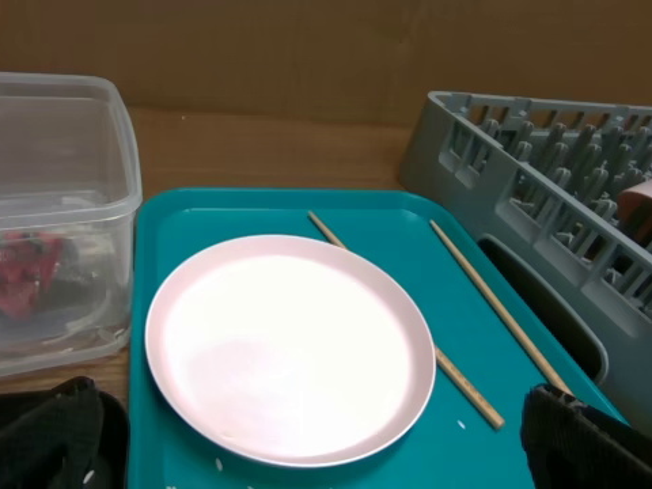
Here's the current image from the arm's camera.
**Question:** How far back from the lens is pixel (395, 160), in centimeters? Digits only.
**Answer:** 56.8

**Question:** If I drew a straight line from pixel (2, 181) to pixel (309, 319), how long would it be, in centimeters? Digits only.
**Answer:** 26.9

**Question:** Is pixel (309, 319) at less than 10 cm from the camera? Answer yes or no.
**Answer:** No.

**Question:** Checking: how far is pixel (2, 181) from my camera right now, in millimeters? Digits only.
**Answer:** 342

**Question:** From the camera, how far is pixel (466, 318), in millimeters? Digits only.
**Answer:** 356

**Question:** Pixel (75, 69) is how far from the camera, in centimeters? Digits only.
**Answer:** 50.3

